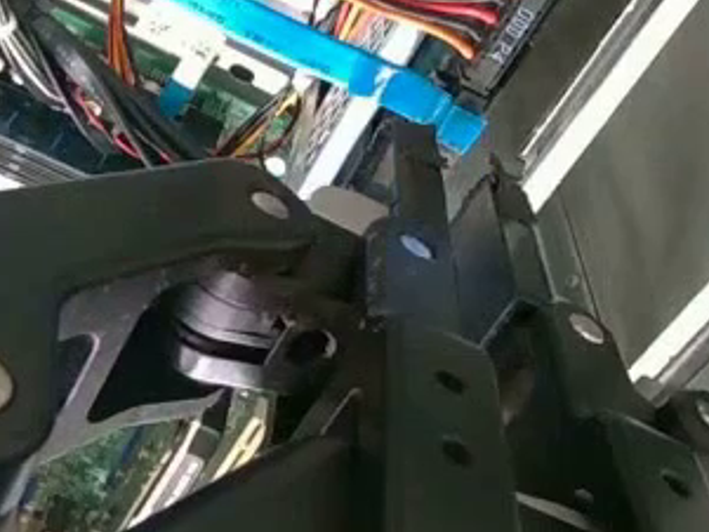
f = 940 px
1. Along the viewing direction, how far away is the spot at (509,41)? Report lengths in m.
0.167 m
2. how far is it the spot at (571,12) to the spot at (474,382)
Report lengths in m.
0.101 m
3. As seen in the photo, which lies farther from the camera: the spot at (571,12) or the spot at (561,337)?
The spot at (571,12)
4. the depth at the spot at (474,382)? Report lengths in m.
0.094 m
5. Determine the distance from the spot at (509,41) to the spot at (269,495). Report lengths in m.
0.113 m
